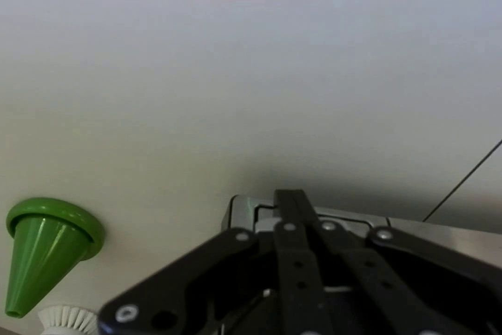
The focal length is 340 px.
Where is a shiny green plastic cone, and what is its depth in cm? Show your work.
Position in the image: (49, 247)
Opposite edges: (7, 214), (62, 278)
Span in the image = sqrt((62 - 7)^2 + (278 - 214)^2) = 84 px
Real span ≈ 6.3 cm
Depth = focal length * real span / span in the image = 340 * 6.3 / 84 = 25.5 cm
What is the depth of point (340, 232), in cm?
12.4
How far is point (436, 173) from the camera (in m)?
0.196
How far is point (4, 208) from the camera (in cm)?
26.2
